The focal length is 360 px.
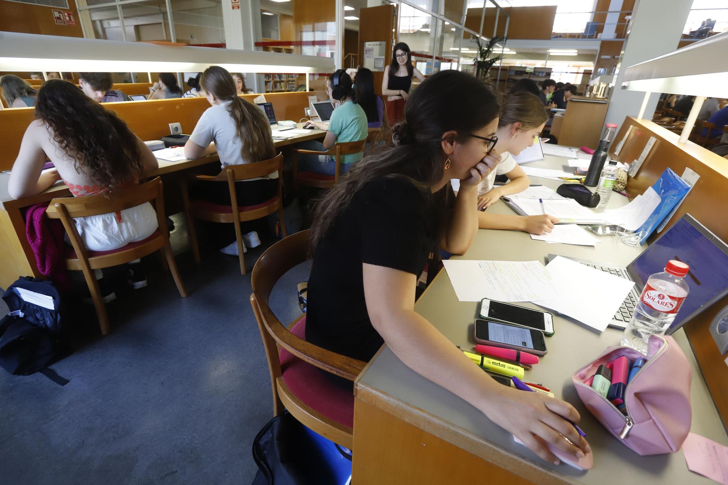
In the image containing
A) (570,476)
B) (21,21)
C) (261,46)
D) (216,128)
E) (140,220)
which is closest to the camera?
(570,476)

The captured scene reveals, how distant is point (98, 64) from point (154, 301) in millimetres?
1236

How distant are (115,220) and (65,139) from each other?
0.39 metres

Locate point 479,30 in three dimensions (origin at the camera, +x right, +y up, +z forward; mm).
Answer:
(2960, 5457, 9068)

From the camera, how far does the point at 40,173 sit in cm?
157

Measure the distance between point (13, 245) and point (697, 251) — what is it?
2.59 meters

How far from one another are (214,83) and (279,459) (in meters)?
2.11

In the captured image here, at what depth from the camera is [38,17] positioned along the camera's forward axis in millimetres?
6981

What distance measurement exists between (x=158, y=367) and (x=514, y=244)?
158 cm

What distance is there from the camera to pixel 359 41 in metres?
5.66

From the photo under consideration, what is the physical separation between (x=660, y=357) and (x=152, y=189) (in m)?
1.89

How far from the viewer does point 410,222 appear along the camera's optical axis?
72 centimetres

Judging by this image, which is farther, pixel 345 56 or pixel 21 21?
pixel 21 21

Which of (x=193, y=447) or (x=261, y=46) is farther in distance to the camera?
(x=261, y=46)

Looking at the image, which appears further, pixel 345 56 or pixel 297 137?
pixel 345 56

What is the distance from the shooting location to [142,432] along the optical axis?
1.32m

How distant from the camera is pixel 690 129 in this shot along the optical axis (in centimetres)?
155

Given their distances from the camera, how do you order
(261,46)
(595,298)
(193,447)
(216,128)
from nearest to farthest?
1. (595,298)
2. (193,447)
3. (216,128)
4. (261,46)

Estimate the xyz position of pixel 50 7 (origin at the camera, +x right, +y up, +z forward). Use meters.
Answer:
(-6.28, 4.71, 7.10)

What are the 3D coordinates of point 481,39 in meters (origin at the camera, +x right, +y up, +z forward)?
(3.04, 5.28, 9.16)

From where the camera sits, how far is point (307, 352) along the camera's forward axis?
0.77 meters

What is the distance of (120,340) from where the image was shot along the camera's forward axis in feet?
5.73

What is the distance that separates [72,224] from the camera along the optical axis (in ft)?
5.04
